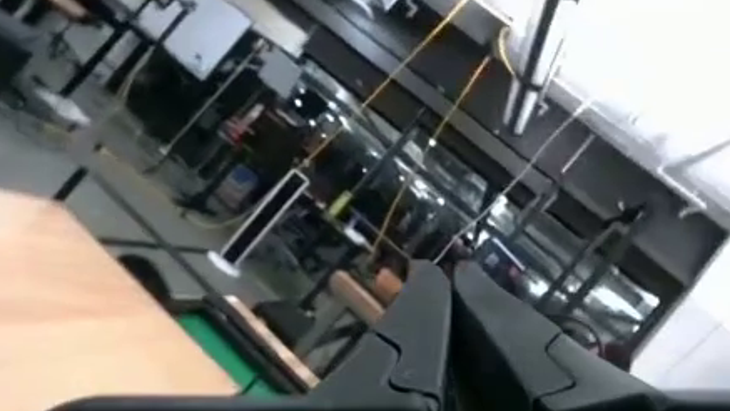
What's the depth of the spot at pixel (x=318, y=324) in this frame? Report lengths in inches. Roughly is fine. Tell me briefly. From the lens, the spot at pixel (x=318, y=324) is about 95 inches away.
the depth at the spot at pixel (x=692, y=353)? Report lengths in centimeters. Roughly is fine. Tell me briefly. The range from the camera to the spot at pixel (x=692, y=353) is 392 centimeters.
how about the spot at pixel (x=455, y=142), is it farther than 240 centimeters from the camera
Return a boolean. True
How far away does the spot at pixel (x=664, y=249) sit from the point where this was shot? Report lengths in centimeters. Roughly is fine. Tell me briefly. The range from the camera to the spot at pixel (x=664, y=249) is 425 centimeters.
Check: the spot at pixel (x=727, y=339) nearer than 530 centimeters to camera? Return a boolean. True
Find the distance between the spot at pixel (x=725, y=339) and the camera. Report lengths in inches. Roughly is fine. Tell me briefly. The range from the camera to the spot at pixel (x=725, y=339) is 153 inches.
